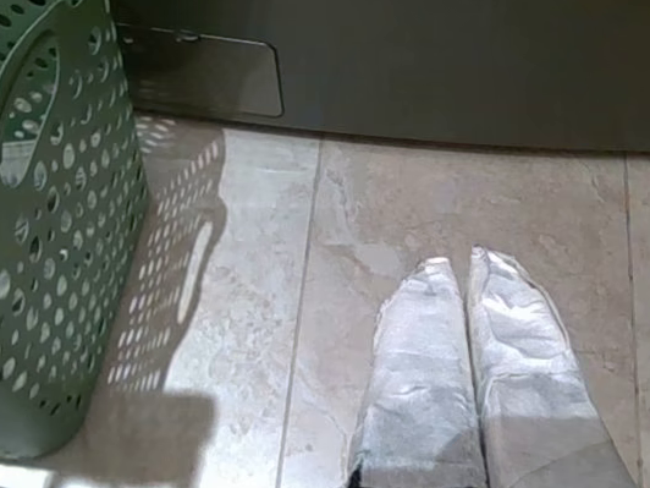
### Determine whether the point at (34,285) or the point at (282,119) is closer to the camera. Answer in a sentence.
That's the point at (34,285).

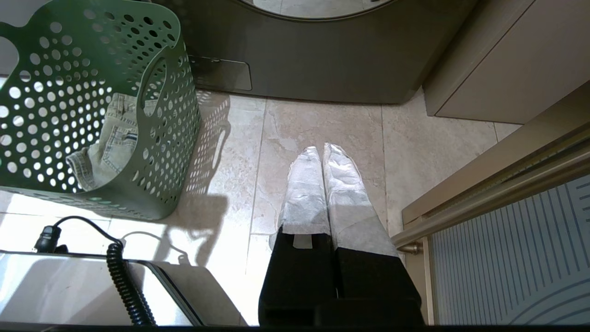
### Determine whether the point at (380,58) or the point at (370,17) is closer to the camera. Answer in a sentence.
That's the point at (370,17).

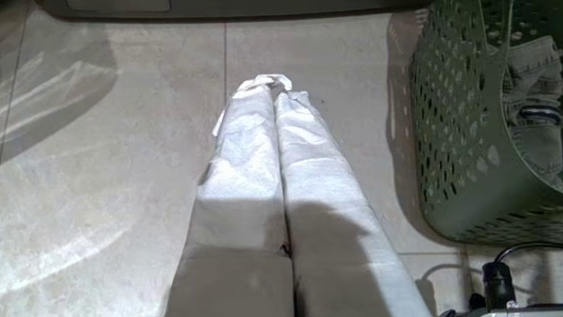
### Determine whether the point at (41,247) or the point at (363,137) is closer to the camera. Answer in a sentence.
That's the point at (41,247).

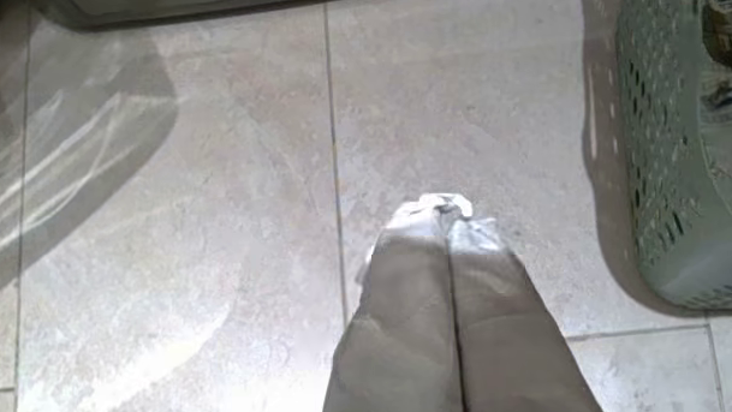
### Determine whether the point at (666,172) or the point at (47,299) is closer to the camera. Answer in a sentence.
That's the point at (666,172).

